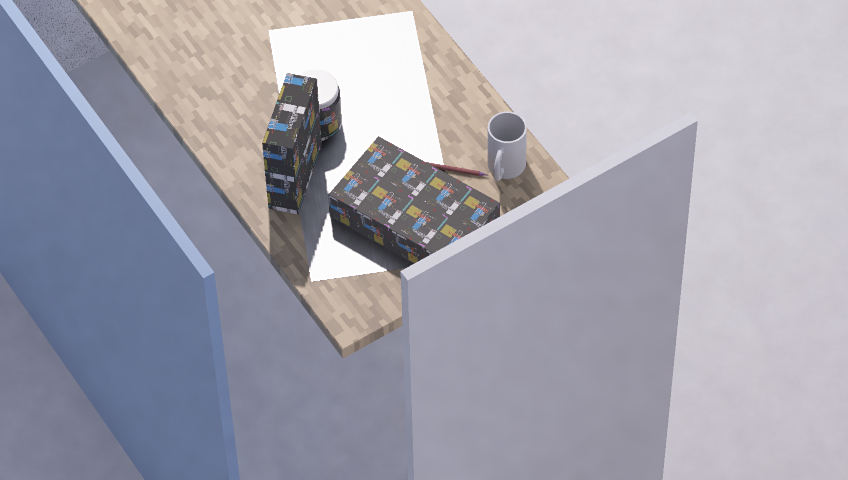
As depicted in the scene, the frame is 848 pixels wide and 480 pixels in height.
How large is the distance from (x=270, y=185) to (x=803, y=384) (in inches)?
51.07

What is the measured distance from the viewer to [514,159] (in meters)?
5.503

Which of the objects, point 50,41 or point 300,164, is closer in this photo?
point 300,164

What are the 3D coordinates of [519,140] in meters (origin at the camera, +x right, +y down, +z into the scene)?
(0.166, -0.173, 5.464)

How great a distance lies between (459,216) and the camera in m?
5.418

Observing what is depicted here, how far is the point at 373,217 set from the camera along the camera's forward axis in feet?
17.781

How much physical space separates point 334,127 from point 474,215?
33.3 centimetres

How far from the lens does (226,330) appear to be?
20.555ft

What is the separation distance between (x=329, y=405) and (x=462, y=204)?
86.4 centimetres

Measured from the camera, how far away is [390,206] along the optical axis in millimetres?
5432

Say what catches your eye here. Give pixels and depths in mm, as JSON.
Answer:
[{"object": "box", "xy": [407, 202], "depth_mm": 5436}, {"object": "pen", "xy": [458, 169], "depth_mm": 5548}]

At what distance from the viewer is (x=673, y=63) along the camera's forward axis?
662.6 cm

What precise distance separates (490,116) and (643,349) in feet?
1.692

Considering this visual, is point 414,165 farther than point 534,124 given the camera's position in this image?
No

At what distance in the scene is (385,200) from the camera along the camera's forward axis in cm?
543.9

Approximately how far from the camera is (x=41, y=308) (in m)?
6.156

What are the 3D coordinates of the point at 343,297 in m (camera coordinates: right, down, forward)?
(-0.138, 0.099, 5.411)
